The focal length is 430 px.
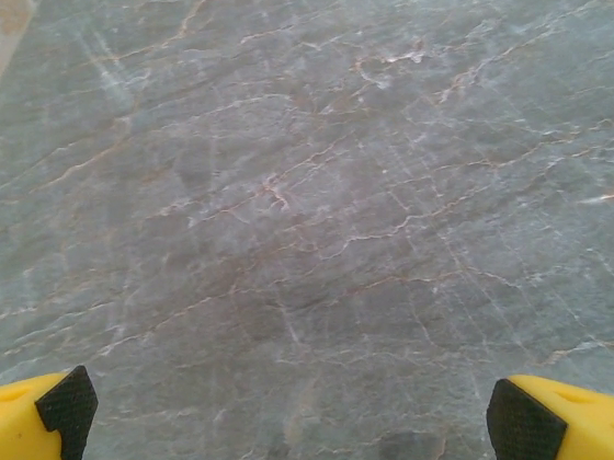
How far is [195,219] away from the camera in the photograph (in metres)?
0.216

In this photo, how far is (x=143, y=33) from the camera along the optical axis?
0.303 meters

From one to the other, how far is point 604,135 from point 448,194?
0.237 feet

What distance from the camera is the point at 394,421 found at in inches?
6.14

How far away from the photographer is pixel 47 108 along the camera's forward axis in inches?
11.16

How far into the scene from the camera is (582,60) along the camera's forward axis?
218 mm

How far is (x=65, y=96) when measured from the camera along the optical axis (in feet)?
0.937

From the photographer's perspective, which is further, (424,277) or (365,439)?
(424,277)

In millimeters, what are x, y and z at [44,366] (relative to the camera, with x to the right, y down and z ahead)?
(-122, 63, 191)

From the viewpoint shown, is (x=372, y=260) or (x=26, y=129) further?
(x=26, y=129)

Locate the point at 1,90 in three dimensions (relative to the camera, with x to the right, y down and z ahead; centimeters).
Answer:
(-22.6, -10.3, 30.5)

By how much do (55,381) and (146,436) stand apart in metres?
0.098

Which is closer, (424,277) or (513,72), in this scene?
(424,277)

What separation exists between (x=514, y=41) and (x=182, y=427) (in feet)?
0.811

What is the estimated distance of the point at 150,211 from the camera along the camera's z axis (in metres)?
0.224

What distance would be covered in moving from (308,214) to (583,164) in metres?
0.121

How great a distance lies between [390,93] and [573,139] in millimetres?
88

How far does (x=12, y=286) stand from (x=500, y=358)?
0.233 metres

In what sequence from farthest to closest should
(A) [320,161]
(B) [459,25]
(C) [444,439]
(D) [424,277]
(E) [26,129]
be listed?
(E) [26,129] > (B) [459,25] > (A) [320,161] > (D) [424,277] > (C) [444,439]

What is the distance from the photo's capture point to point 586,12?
9.16 inches

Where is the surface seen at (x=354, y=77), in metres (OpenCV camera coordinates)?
(0.026, -0.085, 0.242)

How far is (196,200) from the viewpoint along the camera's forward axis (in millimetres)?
221

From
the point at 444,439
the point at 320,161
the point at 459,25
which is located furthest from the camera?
the point at 459,25
